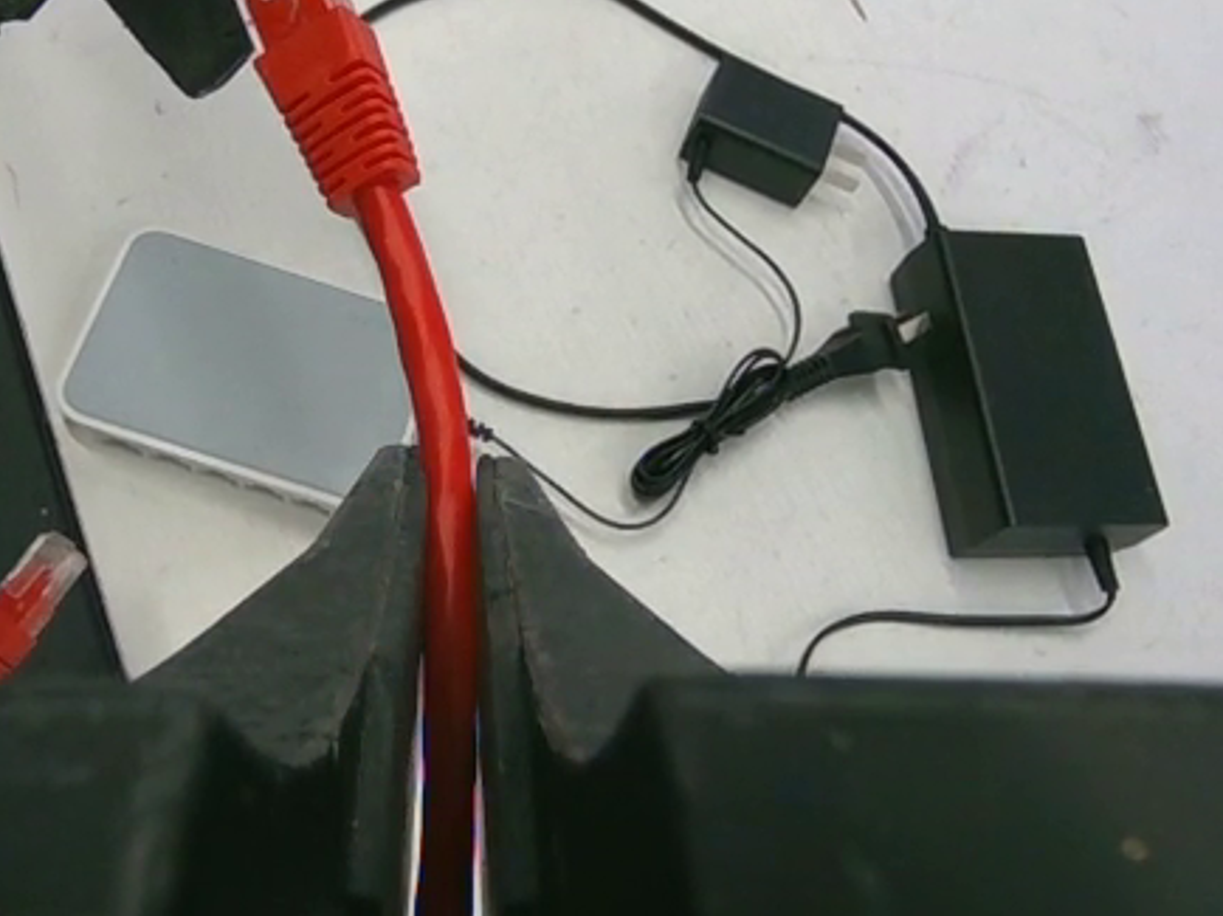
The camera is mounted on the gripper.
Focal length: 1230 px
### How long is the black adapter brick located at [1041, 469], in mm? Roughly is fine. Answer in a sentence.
I make the black adapter brick located at [1041, 469] about 108 millimetres.

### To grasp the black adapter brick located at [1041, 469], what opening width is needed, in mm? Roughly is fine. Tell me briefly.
Somewhere near 65 millimetres.

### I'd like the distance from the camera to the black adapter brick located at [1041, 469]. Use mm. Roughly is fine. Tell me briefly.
Looks like 379 millimetres.

